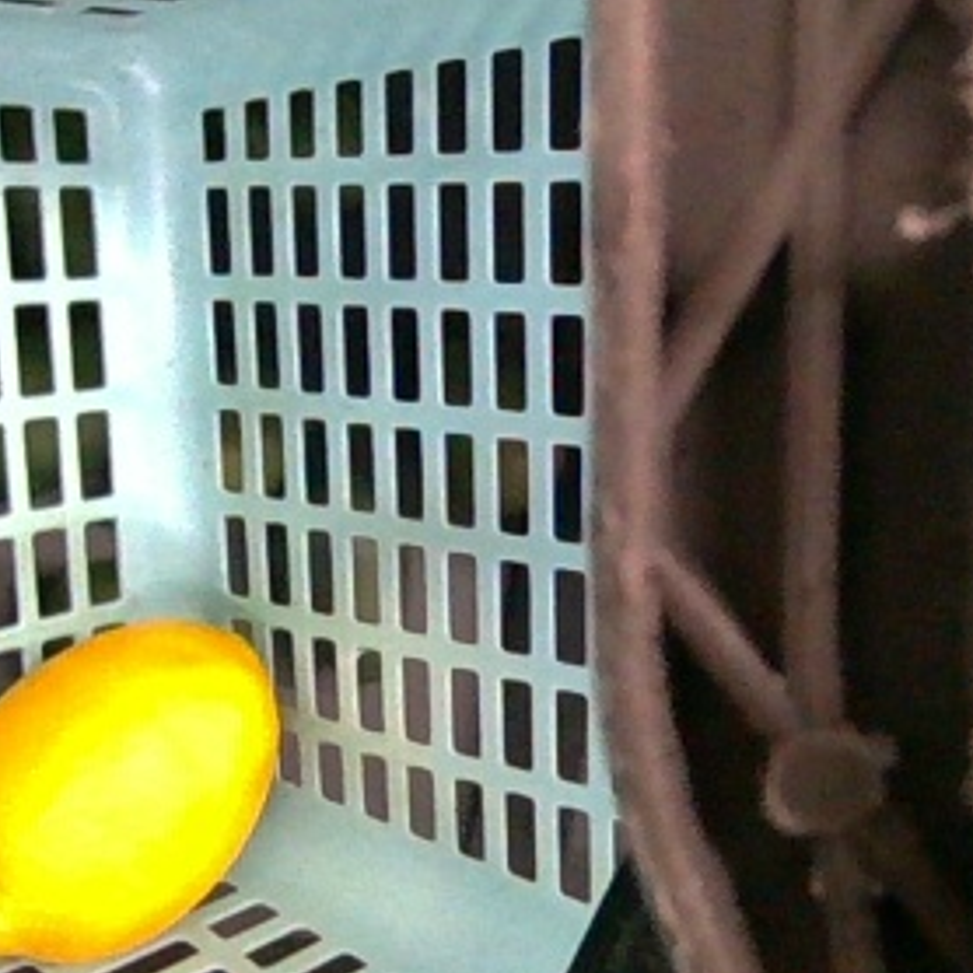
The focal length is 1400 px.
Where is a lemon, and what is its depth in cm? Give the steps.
Location: (103, 792)
Edges: (39, 666), (168, 925)
Apparent size = √((168 − 39)² + (925 − 666)²) = 289 px
Actual size ≈ 6.5 cm
Distance = focal length × actual size ÷ apparent size = 1400 × 6.5 ÷ 289 = 31.5 cm
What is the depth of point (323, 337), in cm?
32.2
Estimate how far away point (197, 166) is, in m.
0.335
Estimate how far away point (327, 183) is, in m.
0.310
